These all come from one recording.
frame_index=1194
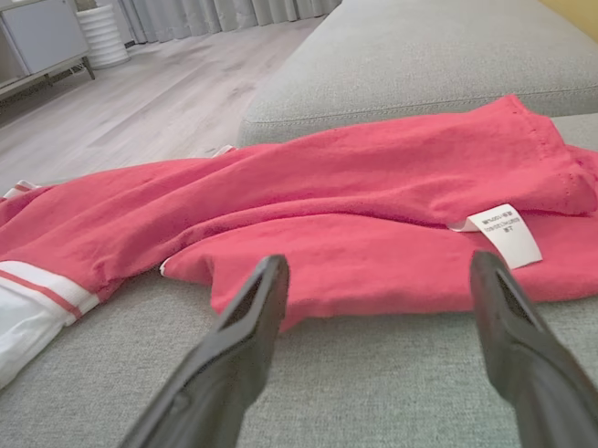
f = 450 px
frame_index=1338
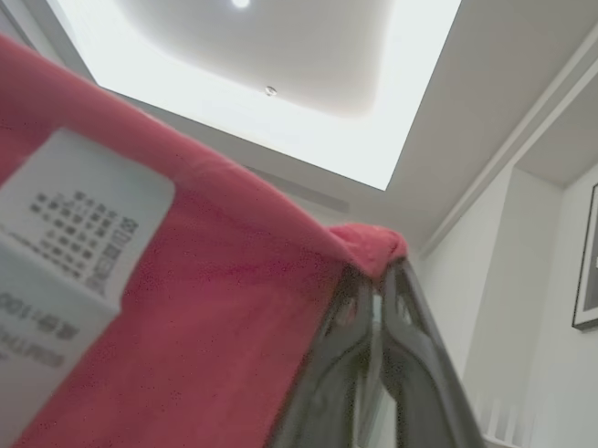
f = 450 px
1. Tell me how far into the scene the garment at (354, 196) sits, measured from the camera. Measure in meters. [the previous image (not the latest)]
The garment at (354, 196) lies at roughly 0.243m from the camera.
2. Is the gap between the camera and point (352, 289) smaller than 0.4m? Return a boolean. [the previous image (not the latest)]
True
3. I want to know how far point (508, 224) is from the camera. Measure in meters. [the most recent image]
Point (508, 224) sits 1.933m from the camera.
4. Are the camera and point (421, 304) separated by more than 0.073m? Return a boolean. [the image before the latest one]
True
